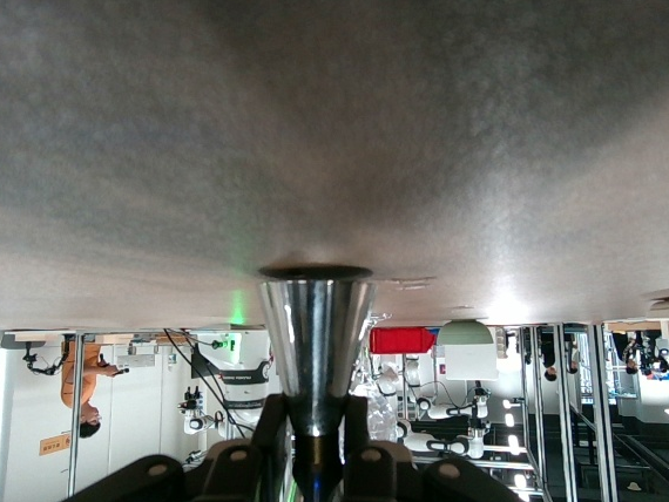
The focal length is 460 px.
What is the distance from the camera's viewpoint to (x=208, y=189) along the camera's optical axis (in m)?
0.062

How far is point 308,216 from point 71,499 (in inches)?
3.32

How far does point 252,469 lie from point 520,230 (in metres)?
0.085

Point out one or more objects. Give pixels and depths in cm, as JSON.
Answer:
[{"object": "cup", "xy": [315, 332], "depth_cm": 13.2}]

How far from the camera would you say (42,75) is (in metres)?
0.037

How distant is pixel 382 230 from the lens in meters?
0.089

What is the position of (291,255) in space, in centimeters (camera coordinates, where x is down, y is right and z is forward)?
(0.1, -1.1, 11.5)

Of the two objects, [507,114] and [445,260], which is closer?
[507,114]

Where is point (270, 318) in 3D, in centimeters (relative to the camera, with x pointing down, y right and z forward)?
(2.1, -2.0, 14.1)

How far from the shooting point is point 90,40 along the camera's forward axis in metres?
0.033

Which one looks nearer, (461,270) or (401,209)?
(401,209)

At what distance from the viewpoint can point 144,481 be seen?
105 mm

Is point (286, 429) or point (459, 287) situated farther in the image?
point (459, 287)

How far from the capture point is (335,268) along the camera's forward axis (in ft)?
0.447

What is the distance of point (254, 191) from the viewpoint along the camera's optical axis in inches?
2.49

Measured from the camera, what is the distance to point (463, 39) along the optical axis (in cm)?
3.3

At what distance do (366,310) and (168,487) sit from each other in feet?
0.233
